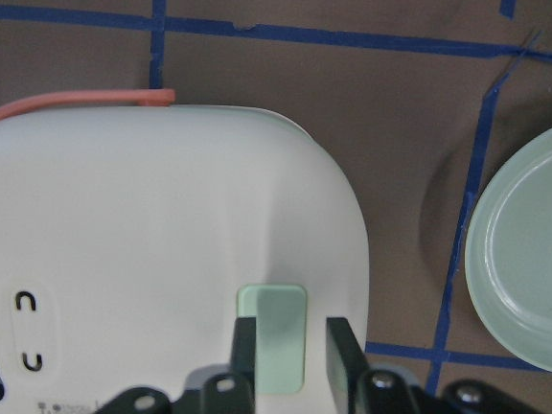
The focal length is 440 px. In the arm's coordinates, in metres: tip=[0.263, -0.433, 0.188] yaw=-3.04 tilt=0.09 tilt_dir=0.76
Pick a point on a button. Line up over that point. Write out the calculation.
Button: at (272, 338)
Where the gripper would land: (291, 341)
Gap right in the image ≈ -0.007 m
Gap up in the image ≈ 0.001 m
Image right, in the arm's axes = (cos(yaw), sin(yaw)) = (cos(-3.04), sin(-3.04)) = (-0.995, -0.101)
Image up, in the arm's axes = (-sin(yaw), cos(yaw)) = (0.101, -0.995)
Move = gap right × image right + gap up × image up = -0.007 × (-0.995, -0.101) + 0.001 × (0.101, -0.995) = (0.007, 0.000) m
Goal = tip + move = (0.263, -0.433) + (0.007, 0.000) = (0.270, -0.433) m
Length of the move = √(0.007² + 0.000²) = 0.007 m
Lined up already (within 0.02 m)? 0.007 < 0.02, so yes
